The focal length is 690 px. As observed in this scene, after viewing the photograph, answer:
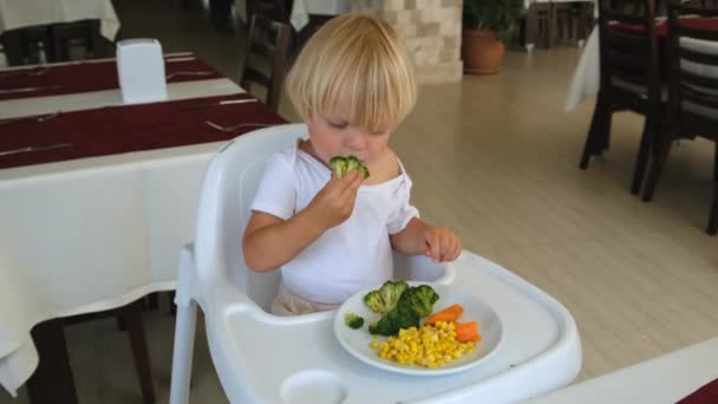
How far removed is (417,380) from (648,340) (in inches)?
61.7

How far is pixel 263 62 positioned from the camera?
250cm

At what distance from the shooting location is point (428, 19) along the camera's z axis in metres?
5.25

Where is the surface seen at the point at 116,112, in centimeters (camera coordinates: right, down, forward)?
(-60, -22, 171)

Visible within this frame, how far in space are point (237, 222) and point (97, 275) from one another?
45 cm

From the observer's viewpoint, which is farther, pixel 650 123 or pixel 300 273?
pixel 650 123

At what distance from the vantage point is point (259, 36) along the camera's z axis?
235cm

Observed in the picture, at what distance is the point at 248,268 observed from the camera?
1068 millimetres

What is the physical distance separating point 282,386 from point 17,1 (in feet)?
13.1

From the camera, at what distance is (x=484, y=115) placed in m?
4.49

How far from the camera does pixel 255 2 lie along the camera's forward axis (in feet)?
18.9

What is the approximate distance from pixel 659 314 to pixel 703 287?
27cm

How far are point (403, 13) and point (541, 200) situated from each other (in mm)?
2487

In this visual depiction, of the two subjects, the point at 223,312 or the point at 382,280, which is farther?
the point at 382,280

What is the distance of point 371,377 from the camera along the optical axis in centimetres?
75

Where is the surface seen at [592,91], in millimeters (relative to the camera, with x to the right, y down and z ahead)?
(1180, -559, 3516)

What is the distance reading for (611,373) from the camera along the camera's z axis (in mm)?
666

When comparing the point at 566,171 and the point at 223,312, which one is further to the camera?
the point at 566,171

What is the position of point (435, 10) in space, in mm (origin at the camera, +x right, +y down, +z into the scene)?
(576, -1451, 5254)

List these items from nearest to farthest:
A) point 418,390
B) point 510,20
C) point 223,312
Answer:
point 418,390 → point 223,312 → point 510,20

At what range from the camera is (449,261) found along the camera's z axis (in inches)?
39.9

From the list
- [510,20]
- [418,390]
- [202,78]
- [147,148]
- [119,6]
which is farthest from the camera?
[119,6]

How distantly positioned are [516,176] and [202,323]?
1907 millimetres
